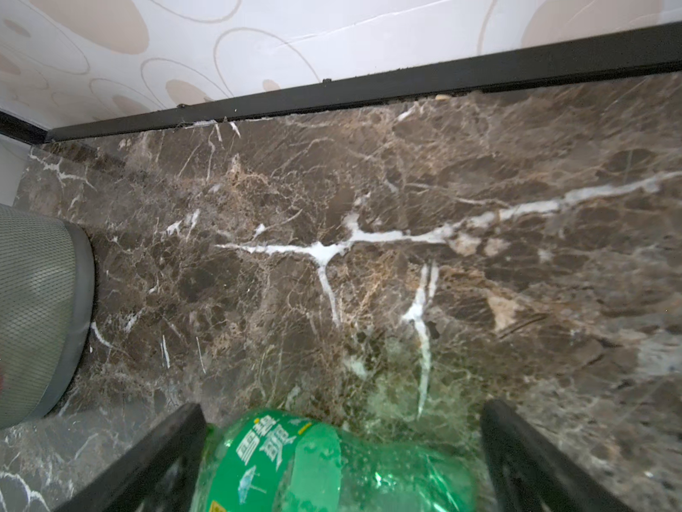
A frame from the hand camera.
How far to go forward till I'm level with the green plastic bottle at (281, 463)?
About 0.7 centimetres.
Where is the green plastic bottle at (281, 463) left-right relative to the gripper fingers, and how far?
Left: 2.4 centimetres.
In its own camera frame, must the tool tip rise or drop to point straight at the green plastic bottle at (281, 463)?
Down.
